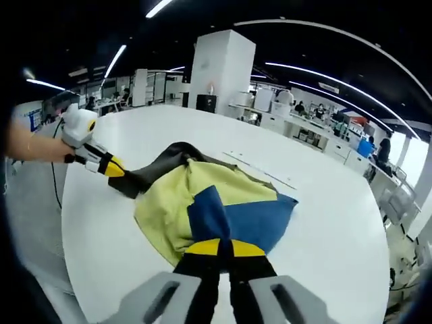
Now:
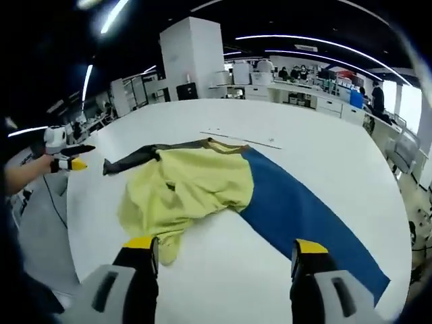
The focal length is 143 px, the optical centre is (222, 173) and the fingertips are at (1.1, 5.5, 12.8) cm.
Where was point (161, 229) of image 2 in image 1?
[186, 242]
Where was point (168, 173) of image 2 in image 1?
[196, 186]
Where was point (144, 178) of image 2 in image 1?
[171, 185]
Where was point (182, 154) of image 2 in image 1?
[210, 172]
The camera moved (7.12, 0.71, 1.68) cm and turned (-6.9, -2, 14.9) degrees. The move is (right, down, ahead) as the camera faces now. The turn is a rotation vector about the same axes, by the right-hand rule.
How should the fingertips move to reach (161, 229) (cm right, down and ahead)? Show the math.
Match in image 1: (186, 242)
Lens distortion: too large to triangulate
Estimated depth ~ 18.7 cm
Right of the camera ~ -9.1 cm
Down from the camera ~ 8.4 cm
From the fingertips = (right, down, depth) - fingertips = (-9.1, 8.4, 18.7) - (1.1, 5.5, 12.8) = (-10.2, 2.9, 5.9) cm
Between the fingers? no
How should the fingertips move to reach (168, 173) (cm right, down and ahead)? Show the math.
Match in image 1: (196, 186)
Lens distortion: small
Without the rotation = (196, 186) rotated by (6.9, 2, -14.9) degrees = (203, 174)
Disparity in x = 203 - 168 = 35 px
Pixels from centre = 203 - 222 = -19 px
Depth = (focal length * move right - pixels from centre * move ahead) / disparity = (143 * 7.12 - (-19) * 1.68) / 35 = (1018.16 - (-31.92)) / 35 = 1050.08 / 35 = 30.0 cm
Right of the camera ~ -12.0 cm
Down from the camera ~ -0.1 cm
From the fingertips = (right, down, depth) - fingertips = (-12.0, -0.1, 30.0) - (1.1, 5.5, 12.8) = (-13.1, -5.6, 17.2) cm
Between the fingers? no
